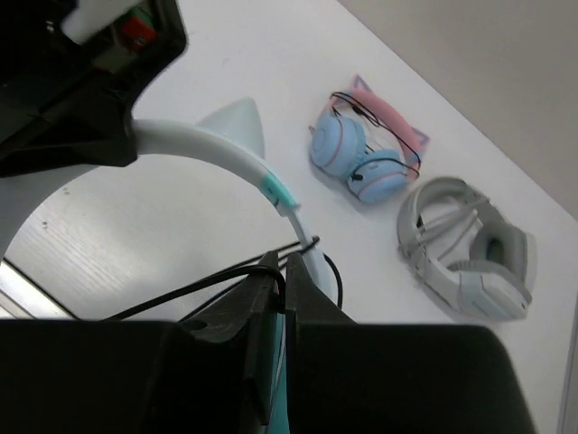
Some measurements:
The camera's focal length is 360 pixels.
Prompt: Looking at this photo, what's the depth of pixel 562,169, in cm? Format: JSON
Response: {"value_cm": 67.5}

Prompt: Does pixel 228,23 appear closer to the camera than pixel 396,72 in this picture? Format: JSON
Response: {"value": true}

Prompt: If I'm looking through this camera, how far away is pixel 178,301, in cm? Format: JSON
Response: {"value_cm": 38.2}

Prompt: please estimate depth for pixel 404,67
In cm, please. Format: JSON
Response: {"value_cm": 69.6}

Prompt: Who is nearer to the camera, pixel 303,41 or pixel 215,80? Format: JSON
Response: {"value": "pixel 215,80"}

